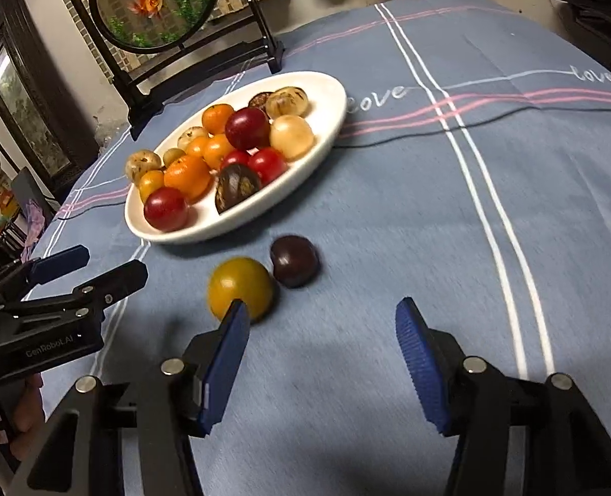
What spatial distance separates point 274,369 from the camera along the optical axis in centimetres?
16.3

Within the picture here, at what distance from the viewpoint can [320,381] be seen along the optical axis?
0.492 ft

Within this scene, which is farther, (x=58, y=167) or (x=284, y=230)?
(x=58, y=167)

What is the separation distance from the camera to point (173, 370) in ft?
0.248

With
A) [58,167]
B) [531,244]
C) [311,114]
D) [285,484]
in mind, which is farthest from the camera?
[58,167]

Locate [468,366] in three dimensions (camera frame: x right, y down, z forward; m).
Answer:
(0.044, 0.033, 0.073)

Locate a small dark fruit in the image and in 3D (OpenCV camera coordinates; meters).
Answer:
(294, 261), at (-0.006, 0.008, 0.180)

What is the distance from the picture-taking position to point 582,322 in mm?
103

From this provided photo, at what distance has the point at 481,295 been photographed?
0.139m

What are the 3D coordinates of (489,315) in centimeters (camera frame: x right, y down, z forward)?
(8.8, 3.5, 13.2)

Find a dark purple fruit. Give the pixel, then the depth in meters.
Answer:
(237,187), 0.220 meters

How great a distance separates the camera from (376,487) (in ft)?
0.349

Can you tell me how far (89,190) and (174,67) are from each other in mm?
970

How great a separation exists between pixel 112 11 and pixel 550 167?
75.1 centimetres

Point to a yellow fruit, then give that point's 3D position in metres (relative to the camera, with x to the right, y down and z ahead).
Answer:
[241,288], at (-0.035, 0.022, 0.166)

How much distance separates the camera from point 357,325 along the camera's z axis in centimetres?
16.1

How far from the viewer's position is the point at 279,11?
927 millimetres

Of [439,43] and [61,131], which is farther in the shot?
[61,131]

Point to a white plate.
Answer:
(324, 108)

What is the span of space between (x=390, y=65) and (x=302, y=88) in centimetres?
11.0

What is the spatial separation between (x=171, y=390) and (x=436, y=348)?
7.4 cm
